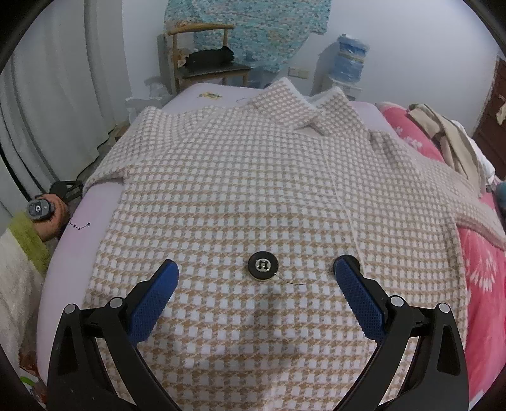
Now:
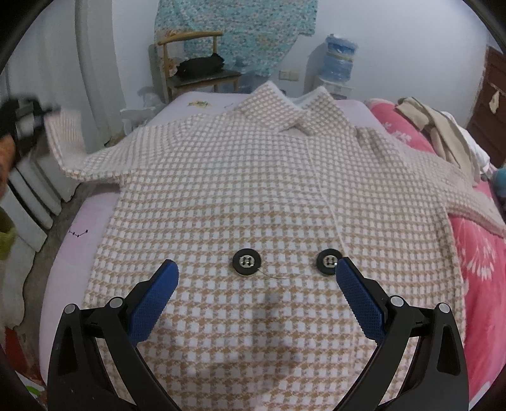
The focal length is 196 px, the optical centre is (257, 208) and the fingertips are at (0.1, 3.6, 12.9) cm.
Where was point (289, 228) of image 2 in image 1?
[306, 231]
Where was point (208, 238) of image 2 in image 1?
[221, 238]
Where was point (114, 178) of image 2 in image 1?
[118, 171]
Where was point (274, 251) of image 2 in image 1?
[290, 255]
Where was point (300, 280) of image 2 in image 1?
[316, 286]
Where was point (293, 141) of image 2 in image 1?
[308, 141]
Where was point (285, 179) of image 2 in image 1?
[301, 180]
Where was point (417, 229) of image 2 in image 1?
[427, 238]
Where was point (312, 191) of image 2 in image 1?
[328, 193]
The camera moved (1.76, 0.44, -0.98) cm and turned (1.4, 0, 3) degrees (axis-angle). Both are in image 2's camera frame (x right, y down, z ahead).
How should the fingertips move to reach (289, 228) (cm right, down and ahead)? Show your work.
In image 1: (306, 231)
Lens distortion: too large to triangulate
Estimated depth ≈ 20.1 cm
Right of the camera = (x - centre x) × depth / focal length = (289 - 257) × 20.1 / 196 = 3.3 cm
Down from the camera = (y - centre y) × depth / focal length = (228 - 208) × 20.1 / 196 = 2.1 cm
Offset = (right, down, depth) - fingertips = (3.3, 2.1, 20.1) - (0.1, 3.6, 12.9) = (3.2, -1.5, 7.2) cm
Between the fingers? no
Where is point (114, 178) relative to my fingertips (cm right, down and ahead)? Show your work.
In image 1: (118, 171)
Lens distortion: too large to triangulate
Estimated depth ≈ 23.1 cm
Right of the camera ≈ -21.3 cm
Down from the camera ≈ -4.4 cm
Offset = (right, down, depth) - fingertips = (-21.3, -4.4, 23.1) - (0.1, 3.6, 12.9) = (-21.4, -8.0, 10.2) cm
Between the fingers? no
